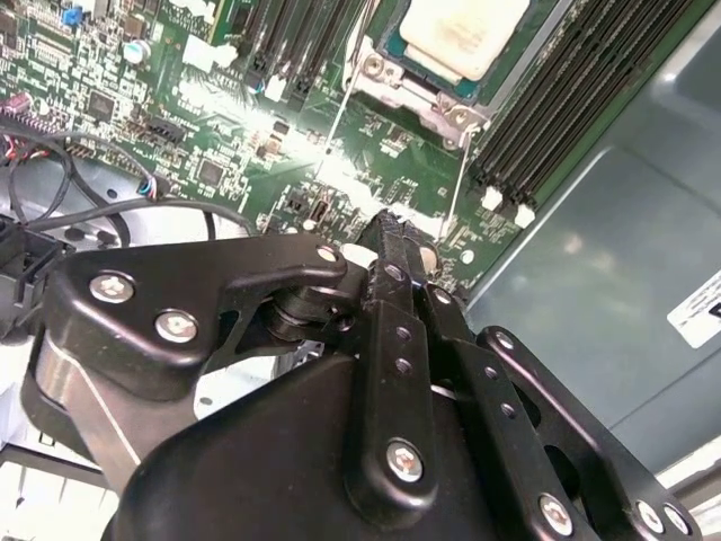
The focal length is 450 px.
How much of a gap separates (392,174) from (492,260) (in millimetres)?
80

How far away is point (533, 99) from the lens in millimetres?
207

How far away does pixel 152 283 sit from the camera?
0.244 feet

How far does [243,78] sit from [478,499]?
18.1 centimetres

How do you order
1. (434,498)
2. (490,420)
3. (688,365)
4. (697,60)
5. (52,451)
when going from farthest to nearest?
(52,451) → (697,60) → (688,365) → (490,420) → (434,498)

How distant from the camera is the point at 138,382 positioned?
6.5 cm

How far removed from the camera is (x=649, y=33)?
0.19 meters

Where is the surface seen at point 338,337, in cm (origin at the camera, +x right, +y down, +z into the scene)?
(-0.5, 1.7, 11.2)

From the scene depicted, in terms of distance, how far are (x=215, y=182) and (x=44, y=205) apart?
0.10m

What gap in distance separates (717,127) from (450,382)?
5.97 inches

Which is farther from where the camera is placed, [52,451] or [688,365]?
[52,451]

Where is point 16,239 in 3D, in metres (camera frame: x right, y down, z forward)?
(-0.151, -0.013, 0.195)

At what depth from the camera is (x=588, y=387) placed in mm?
166

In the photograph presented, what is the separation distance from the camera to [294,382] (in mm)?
74

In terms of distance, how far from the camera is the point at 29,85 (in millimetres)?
209

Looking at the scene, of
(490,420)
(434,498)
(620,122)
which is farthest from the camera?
(620,122)

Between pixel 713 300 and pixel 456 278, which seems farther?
pixel 456 278

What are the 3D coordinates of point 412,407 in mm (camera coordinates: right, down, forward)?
(9, 23, 73)

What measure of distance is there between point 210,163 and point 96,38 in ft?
0.23

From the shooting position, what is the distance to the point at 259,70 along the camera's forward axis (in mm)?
190

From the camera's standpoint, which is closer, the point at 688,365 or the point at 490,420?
the point at 490,420

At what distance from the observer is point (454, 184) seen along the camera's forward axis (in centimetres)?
23.3

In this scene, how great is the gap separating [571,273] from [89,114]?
0.793 feet
